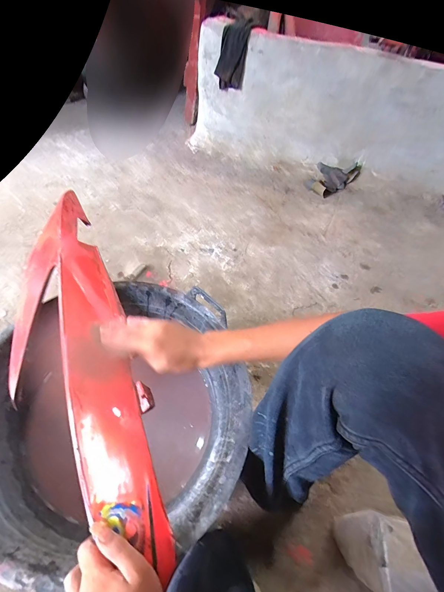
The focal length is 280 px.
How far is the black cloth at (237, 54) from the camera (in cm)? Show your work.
Opposite edges: (241, 19), (226, 90)
Physical size ≈ 28.9 cm
Size in the image = √((241 - 226)² + (90 - 19)²) = 73 px
Distance = focal length × physical size / size in the image = 280 × 28.9 / 73 = 110.8 cm
